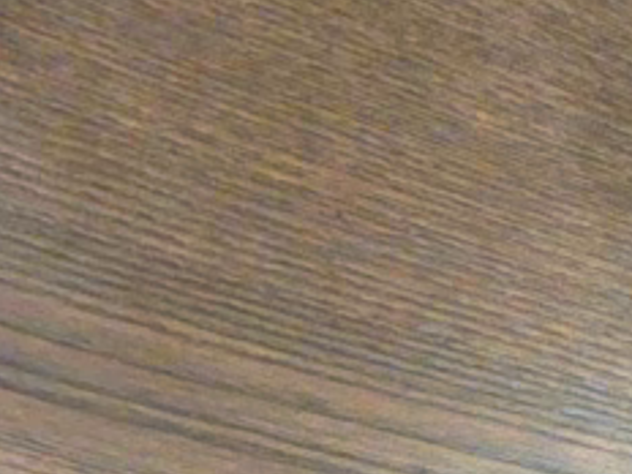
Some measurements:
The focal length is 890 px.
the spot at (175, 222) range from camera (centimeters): 18.1
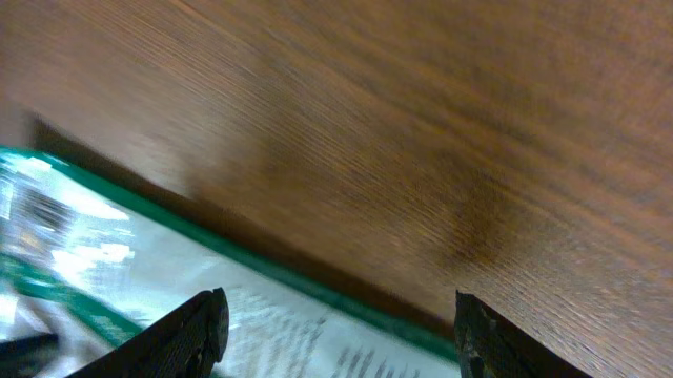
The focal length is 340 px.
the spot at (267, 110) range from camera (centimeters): 12.3
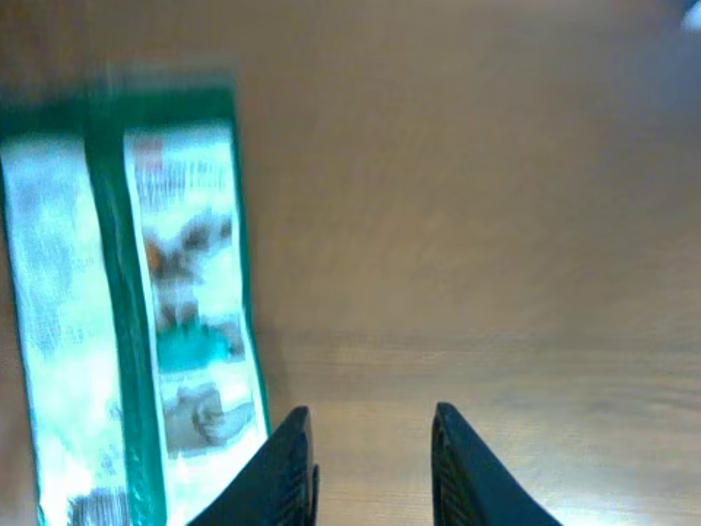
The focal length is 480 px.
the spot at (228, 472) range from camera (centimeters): 26.8
